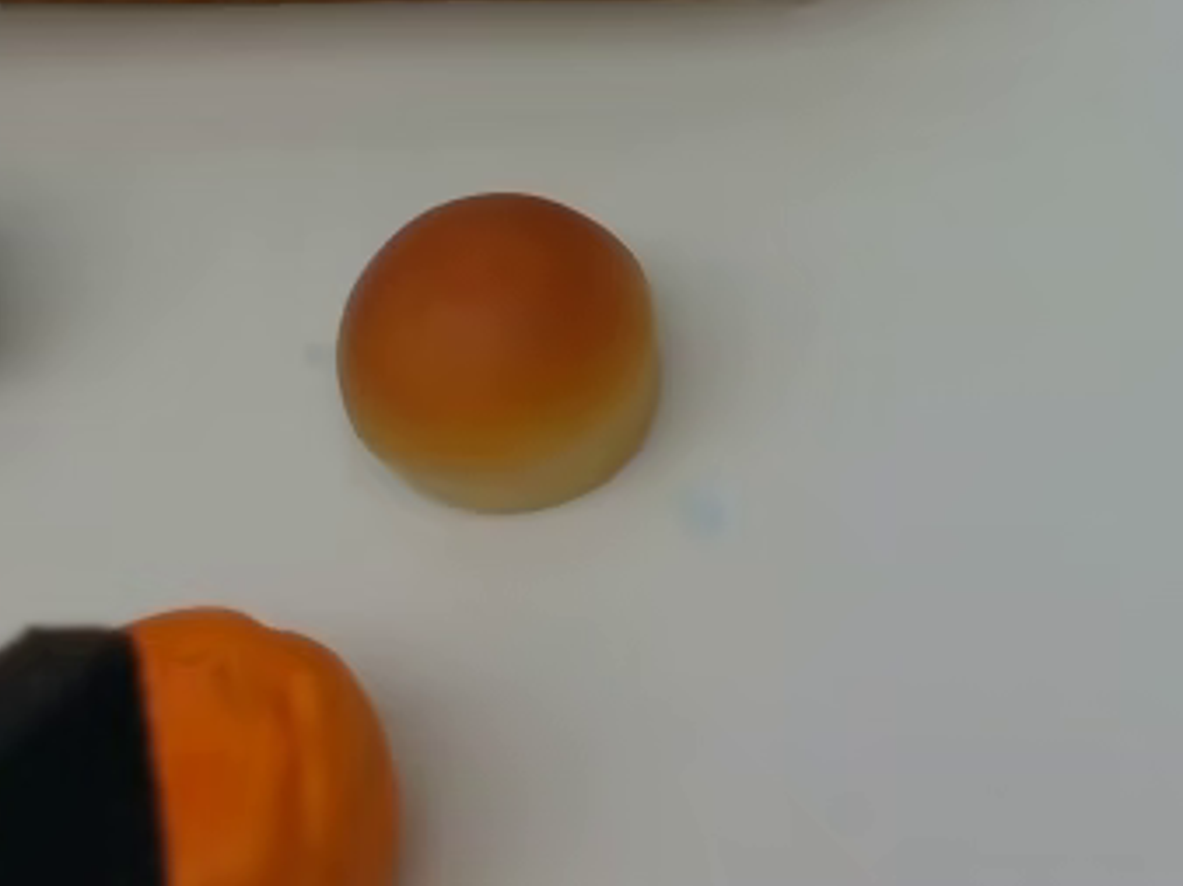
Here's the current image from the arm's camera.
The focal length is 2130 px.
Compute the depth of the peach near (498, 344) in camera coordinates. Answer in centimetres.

~41.9 centimeters.

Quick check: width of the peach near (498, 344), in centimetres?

~6.5 centimeters.

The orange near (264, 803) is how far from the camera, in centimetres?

~34.5 centimeters.

